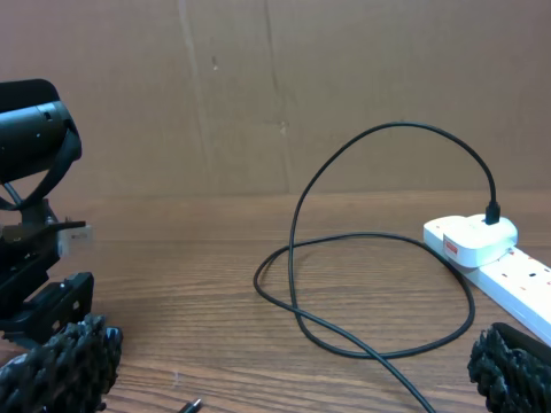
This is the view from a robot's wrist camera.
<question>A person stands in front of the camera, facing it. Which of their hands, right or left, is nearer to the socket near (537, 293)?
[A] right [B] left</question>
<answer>B</answer>
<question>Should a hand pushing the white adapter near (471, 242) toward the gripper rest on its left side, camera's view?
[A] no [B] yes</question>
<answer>A</answer>
